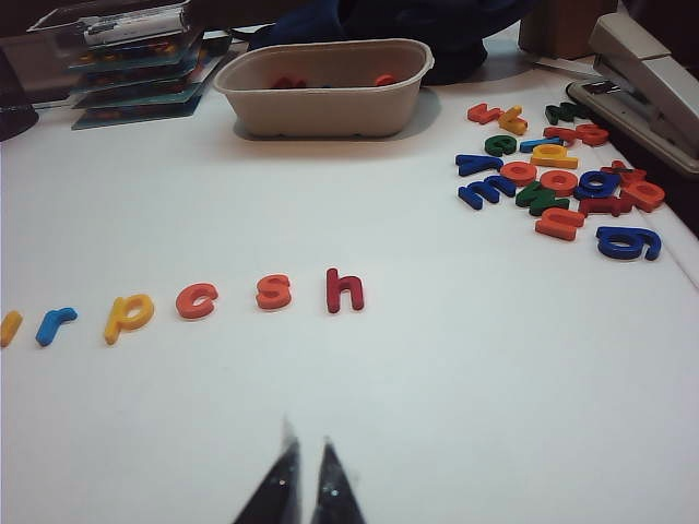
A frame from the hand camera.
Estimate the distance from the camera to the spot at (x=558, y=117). 0.406 m
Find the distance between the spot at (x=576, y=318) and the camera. 0.252 m
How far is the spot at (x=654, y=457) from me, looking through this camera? 0.194 m
